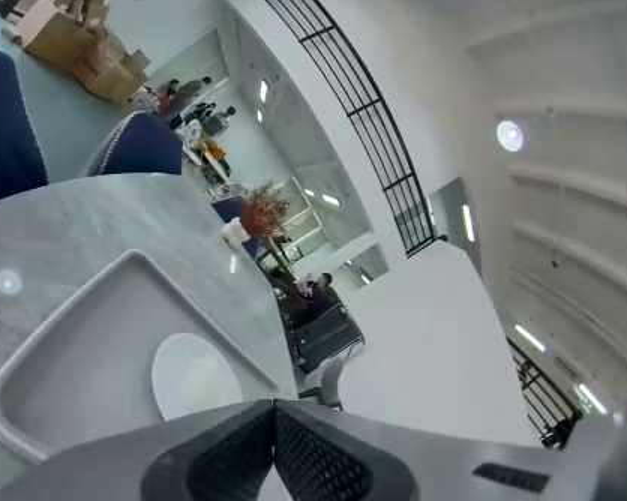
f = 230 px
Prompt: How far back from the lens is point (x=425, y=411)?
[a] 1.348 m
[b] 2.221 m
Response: [b]

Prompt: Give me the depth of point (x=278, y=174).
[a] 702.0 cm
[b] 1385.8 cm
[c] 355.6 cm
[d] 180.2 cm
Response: [a]

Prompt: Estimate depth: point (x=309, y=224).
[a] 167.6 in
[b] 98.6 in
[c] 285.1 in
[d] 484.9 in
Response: [c]

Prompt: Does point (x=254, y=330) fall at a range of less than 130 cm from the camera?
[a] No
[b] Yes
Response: [b]

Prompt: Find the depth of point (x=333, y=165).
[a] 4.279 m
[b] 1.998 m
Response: [a]

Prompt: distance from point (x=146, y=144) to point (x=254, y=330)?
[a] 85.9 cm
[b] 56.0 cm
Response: [b]

